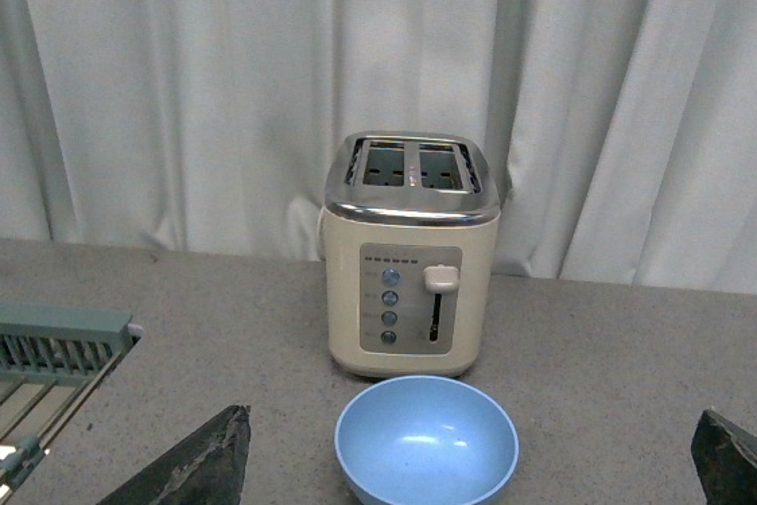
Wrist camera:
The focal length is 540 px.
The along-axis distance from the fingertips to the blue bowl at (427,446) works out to 26.0 cm.
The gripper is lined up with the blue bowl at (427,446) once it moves 0.1 cm to the left and 24.4 cm down.
